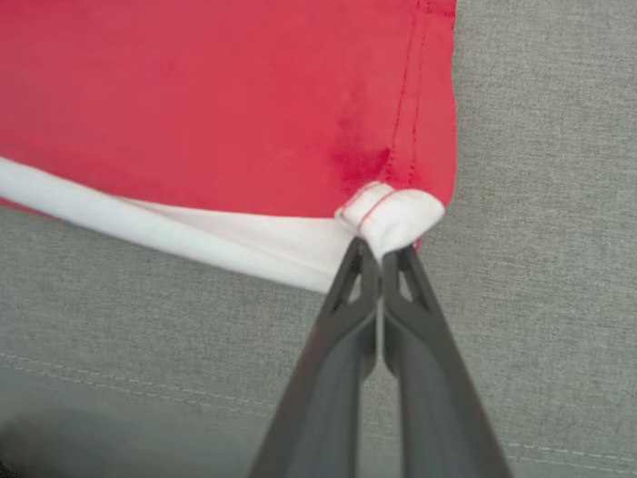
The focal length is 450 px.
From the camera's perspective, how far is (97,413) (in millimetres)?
209

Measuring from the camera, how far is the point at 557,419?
0.568 feet

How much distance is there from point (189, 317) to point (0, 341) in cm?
9.1

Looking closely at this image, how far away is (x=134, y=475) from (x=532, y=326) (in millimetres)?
175

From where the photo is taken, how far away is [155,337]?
0.672 ft

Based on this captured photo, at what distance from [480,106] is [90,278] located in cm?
18.7

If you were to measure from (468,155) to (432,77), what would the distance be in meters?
0.037

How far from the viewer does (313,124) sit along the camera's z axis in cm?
19.5

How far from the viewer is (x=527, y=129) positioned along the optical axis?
0.597ft

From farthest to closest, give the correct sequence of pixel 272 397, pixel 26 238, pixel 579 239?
1. pixel 26 238
2. pixel 272 397
3. pixel 579 239

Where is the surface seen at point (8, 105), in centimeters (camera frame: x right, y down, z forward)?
(-13.9, -6.0, 20.8)

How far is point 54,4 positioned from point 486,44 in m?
0.206

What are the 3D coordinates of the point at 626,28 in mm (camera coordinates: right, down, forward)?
(138, -94, 183)

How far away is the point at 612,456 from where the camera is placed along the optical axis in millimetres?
169

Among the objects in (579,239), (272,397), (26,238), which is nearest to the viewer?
(579,239)

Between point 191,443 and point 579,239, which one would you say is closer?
point 579,239

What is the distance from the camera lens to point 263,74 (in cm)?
20.1

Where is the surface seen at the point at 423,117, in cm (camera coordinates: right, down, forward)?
(4.3, -5.1, 18.2)

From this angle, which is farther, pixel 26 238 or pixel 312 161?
pixel 26 238

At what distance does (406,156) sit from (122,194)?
12.1cm

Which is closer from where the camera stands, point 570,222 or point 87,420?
point 570,222

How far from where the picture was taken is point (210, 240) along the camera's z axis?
0.162m

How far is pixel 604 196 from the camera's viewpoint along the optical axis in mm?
174
